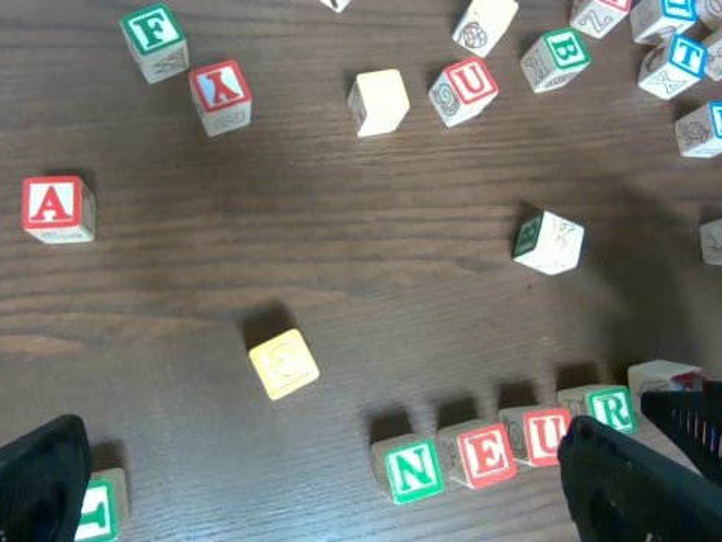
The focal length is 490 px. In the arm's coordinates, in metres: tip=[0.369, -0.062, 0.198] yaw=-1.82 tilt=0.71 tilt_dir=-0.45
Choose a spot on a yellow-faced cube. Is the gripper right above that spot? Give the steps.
Yellow-faced cube: pixel (285, 366)
Spot straight below the gripper: (256, 408)
Gap right in the image ≈ 0.013 m
Gap up in the image ≈ 0.024 m
Image right, in the arm's axes = (cos(yaw), sin(yaw)) = (cos(-1.82), sin(-1.82)) = (-0.247, -0.969)
Image up, in the arm's axes = (-sin(yaw), cos(yaw)) = (0.969, -0.247)
Move = gap right · image right + gap up · image up = 0.013 · (-0.247, -0.969) + 0.024 · (0.969, -0.247) = (0.020, -0.019) m
New position = tip + move = (0.369, -0.062) + (0.020, -0.019) = (0.389, -0.081) m
Length of the move = √(0.020² + (-0.019)²) = 0.028 m
Lined up (within 0.02 m)? 0.028 ≥ 0.02, so no
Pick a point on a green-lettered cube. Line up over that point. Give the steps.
Green-lettered cube: pixel (152, 27)
Spot straight below the gripper: (256, 408)
Gap right in the image ≈ -0.076 m
Gap up in the image ≈ 0.225 m
Image right, in the arm's axes = (cos(yaw), sin(yaw)) = (cos(-1.82), sin(-1.82)) = (-0.247, -0.969)
Image up, in the arm's axes = (-sin(yaw), cos(yaw)) = (0.969, -0.247)
Move = gap right · image right + gap up · image up = -0.076 · (-0.247, -0.969) + 0.225 · (0.969, -0.247) = (0.237, 0.018) m
New position = tip + move = (0.369, -0.062) + (0.237, 0.018) = (0.606, -0.044) m
Length of the move = √(0.237² + 0.018²) = 0.238 m
Lined up to begin with (within 0.02 m)? 0.238 ≥ 0.02, so no
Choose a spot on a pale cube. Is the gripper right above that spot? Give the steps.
Pale cube: pixel (552, 235)
Spot straight below the gripper: (256, 408)
Gap right in the image ≈ 0.182 m
Gap up in the image ≈ 0.110 m
Image right, in the arm's axes = (cos(yaw), sin(yaw)) = (cos(-1.82), sin(-1.82)) = (-0.247, -0.969)
Image up, in the arm's axes = (-sin(yaw), cos(yaw)) = (0.969, -0.247)
Move = gap right · image right + gap up · image up = 0.182 · (-0.247, -0.969) + 0.110 · (0.969, -0.247) = (0.062, -0.204) m
New position = tip + move = (0.369, -0.062) + (0.062, -0.204) = (0.431, -0.266) m
Length of the move = √(0.062² + (-0.204)²) = 0.213 m
Lined up (within 0.02 m)? 0.213 ≥ 0.02, so no
